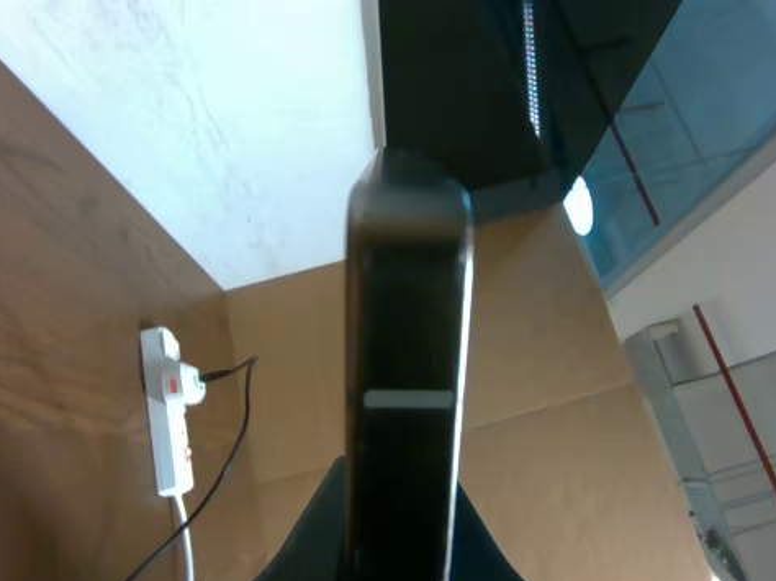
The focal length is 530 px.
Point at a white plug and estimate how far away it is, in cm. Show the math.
Location: (177, 387)
Opposite edges: (168, 329), (187, 490)
Apparent span = sqrt((187 - 168)^2 + (490 - 329)^2) = 162 px
Real span ≈ 20.3 cm
Depth = focal length * real span / apparent span = 530 * 20.3 / 162 = 66.4 cm
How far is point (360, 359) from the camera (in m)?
0.058
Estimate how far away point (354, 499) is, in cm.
6.2
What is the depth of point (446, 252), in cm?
5.5
